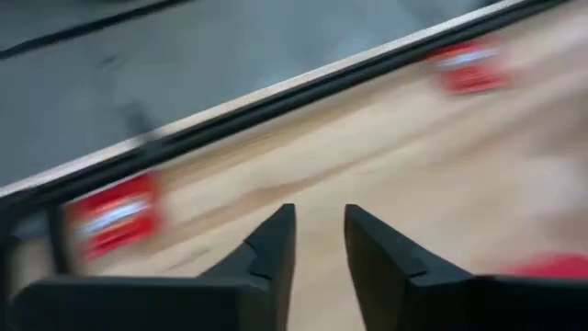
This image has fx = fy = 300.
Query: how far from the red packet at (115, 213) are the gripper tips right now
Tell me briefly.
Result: 0.286 m in a straight line.
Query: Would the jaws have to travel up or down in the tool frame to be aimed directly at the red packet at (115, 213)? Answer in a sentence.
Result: It's down in the gripper's frame.
